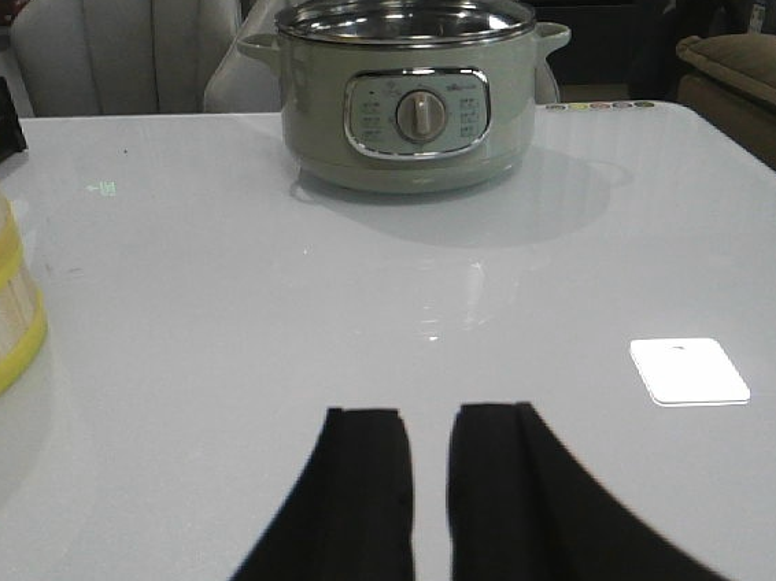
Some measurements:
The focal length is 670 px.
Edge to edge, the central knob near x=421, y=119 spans 4.0 cm.
